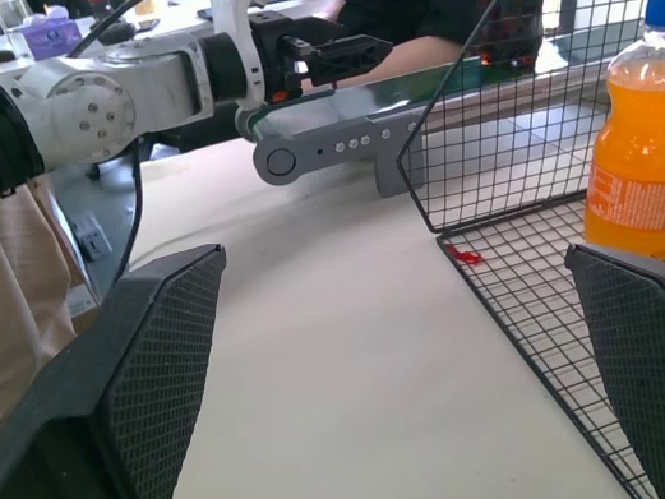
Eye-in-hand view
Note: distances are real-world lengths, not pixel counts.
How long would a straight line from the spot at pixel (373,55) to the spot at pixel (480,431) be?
0.289 m
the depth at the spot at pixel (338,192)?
0.460 m
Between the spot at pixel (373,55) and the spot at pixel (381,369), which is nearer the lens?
the spot at pixel (381,369)
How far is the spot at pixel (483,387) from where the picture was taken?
0.261 m
